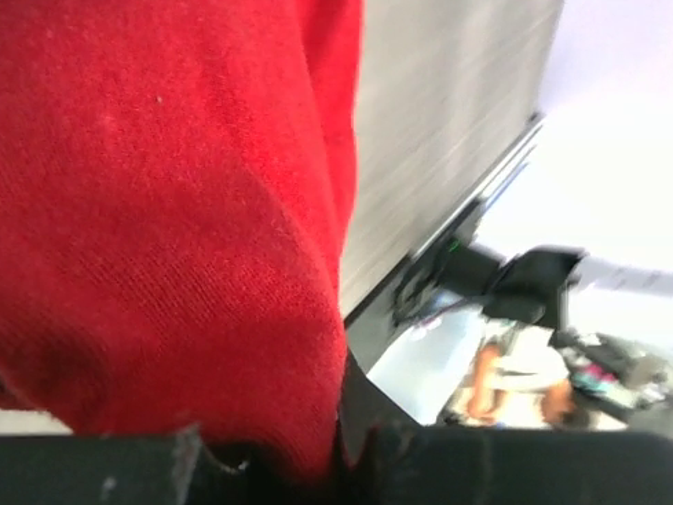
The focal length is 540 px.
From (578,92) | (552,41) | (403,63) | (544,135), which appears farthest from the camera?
(544,135)

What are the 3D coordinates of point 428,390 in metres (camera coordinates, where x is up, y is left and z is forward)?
(-0.200, -0.133, 0.783)

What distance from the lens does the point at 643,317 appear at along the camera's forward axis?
1.591 feet

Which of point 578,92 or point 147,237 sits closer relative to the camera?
point 147,237

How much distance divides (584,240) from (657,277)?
38.6cm

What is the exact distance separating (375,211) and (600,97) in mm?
473

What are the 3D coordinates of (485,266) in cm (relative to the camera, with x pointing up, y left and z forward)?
(-1.5, -15.4, 56.9)

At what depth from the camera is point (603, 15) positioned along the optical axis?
0.672 meters

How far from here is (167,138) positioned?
0.112 m

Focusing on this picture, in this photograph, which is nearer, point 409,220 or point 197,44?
point 197,44

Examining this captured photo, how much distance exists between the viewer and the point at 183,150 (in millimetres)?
112

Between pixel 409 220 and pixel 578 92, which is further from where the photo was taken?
pixel 578 92

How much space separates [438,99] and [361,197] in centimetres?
11.4

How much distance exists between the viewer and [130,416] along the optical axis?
83mm

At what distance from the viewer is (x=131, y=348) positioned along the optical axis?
87 mm

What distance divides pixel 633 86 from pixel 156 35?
731mm

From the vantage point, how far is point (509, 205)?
2.668 ft

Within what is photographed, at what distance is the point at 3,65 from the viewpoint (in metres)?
0.098

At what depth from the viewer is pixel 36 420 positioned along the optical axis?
217mm

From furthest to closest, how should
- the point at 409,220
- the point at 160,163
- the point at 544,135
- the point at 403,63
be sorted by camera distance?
the point at 544,135, the point at 409,220, the point at 403,63, the point at 160,163

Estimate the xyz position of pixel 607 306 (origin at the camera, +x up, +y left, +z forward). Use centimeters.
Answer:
(-4.9, -24.7, 49.7)

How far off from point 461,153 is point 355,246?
189 millimetres

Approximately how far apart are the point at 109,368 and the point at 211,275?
0.077 ft
